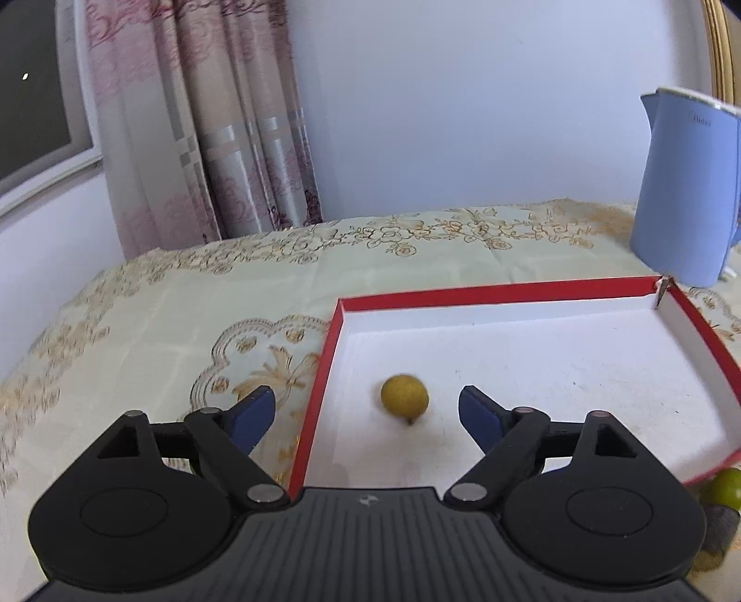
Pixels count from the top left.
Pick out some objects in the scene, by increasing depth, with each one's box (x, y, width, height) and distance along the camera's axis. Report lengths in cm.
small yellow-brown fruit: [381, 374, 48, 50], 20.9 cm
white tray with red rim: [289, 276, 452, 220], 24.3 cm
pink patterned curtain: [87, 0, 234, 257], 69.3 cm

